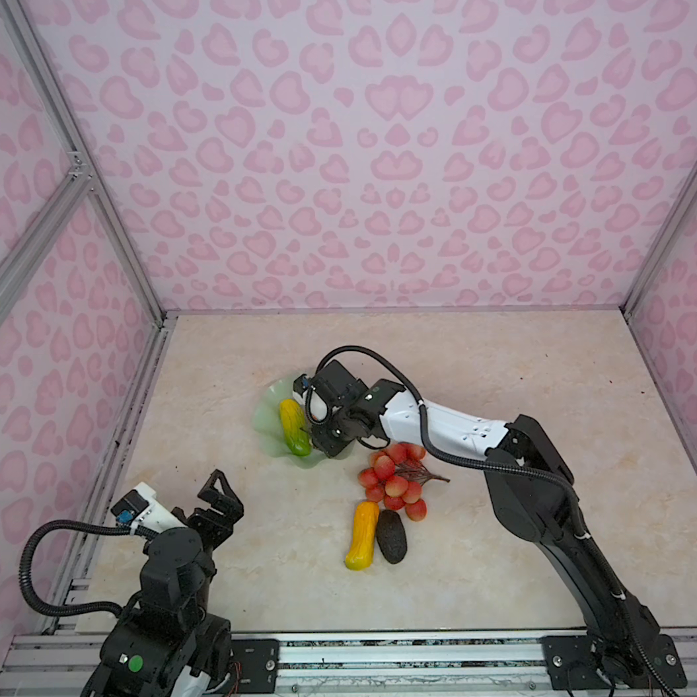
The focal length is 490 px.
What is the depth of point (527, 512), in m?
0.563
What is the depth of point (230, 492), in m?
0.717
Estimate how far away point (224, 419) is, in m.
1.048
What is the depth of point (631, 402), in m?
1.059
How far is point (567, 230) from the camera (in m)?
1.102
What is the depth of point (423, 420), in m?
0.639
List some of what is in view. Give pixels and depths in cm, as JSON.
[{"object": "dark fake avocado", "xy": [389, 522], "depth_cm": 86.8}]
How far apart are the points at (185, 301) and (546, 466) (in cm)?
98.0
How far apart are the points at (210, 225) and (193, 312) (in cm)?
27.3
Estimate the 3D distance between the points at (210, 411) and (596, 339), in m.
0.911
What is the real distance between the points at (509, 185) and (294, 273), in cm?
52.0
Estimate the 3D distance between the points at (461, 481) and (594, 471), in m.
0.260
